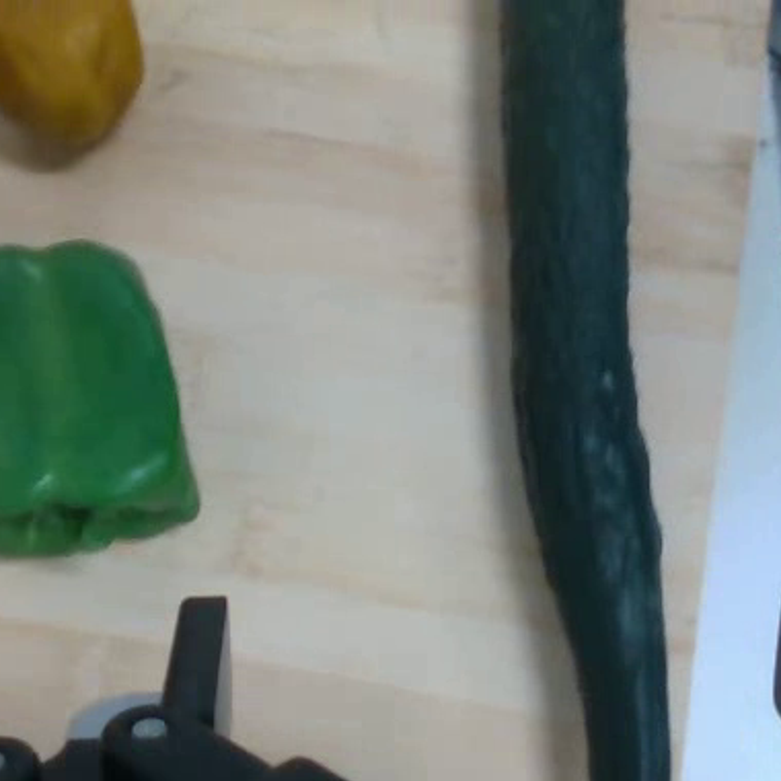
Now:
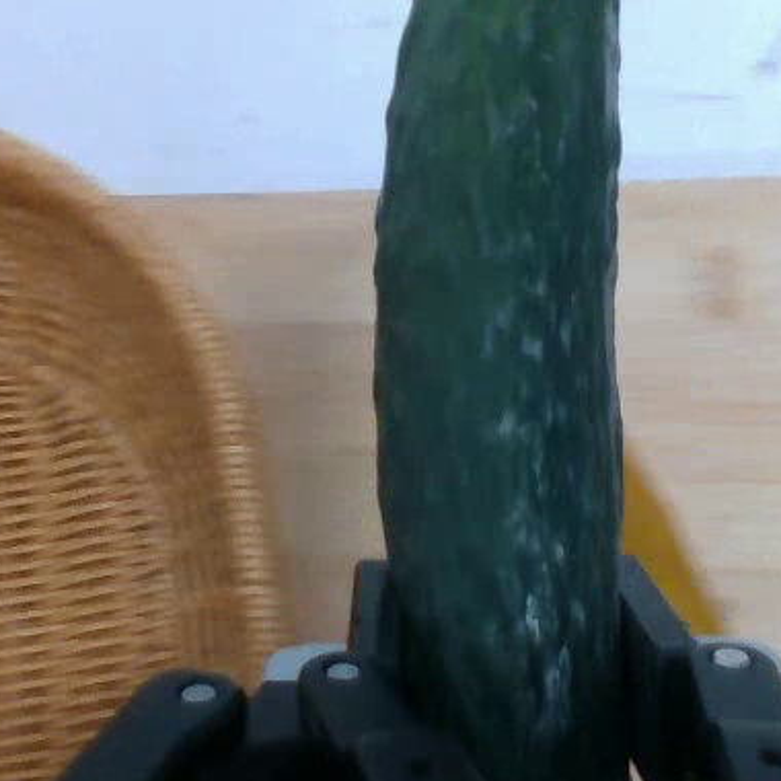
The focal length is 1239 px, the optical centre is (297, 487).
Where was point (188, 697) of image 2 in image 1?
on the gripper
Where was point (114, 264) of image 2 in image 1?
out of view
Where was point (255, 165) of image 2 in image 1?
out of view
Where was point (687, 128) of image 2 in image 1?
out of view
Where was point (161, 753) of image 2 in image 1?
on the gripper
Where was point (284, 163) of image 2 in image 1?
out of view
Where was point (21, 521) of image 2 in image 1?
out of view
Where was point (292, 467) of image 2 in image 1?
out of view
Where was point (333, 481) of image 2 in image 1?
out of view
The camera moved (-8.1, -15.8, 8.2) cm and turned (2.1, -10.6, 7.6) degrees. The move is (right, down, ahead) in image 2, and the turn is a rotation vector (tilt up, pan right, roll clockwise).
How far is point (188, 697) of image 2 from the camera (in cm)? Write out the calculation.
Match in image 1: it moves with the camera, so can't triangulate
Depth ≈ 14.4 cm
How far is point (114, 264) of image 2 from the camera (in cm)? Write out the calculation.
Match in image 1: out of view, so can't triangulate
Depth ≈ 35.7 cm
